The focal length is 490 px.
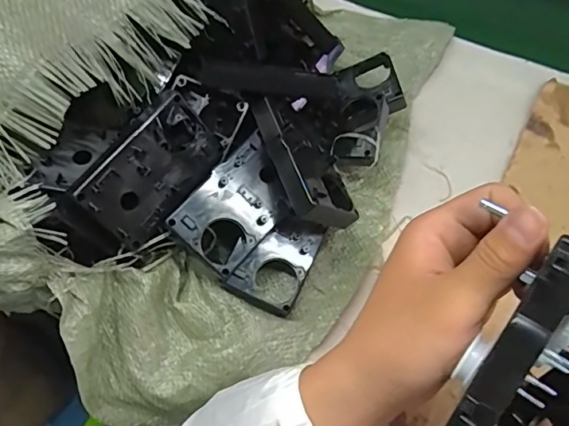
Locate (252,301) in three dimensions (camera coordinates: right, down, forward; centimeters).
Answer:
(-2.4, 6.7, 36.6)

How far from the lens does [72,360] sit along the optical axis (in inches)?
12.72

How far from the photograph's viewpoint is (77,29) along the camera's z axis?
345 mm

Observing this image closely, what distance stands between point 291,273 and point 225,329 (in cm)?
6.8

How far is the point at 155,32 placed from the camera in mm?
371

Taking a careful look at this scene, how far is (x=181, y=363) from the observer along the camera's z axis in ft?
1.16

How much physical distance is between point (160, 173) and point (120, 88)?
0.08 m

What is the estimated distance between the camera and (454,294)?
0.719 feet

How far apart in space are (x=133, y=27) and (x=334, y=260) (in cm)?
24.1

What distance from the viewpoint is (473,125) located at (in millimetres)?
473

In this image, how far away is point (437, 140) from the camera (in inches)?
18.40

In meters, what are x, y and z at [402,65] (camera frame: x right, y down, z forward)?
(0.123, -0.154, 0.506)

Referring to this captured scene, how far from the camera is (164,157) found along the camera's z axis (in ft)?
1.12

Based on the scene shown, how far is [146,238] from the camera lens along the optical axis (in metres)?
0.34

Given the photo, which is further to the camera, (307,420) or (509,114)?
(509,114)

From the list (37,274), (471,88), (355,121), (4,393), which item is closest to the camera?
(37,274)

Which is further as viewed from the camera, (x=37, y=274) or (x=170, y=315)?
(x=170, y=315)

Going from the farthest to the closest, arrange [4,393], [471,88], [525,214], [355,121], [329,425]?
[4,393]
[471,88]
[355,121]
[329,425]
[525,214]

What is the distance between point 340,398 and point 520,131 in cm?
34.0

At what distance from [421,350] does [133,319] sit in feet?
0.67

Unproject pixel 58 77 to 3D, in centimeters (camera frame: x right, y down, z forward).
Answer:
(-14.9, -8.9, 31.9)

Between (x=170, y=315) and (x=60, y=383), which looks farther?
(x=60, y=383)
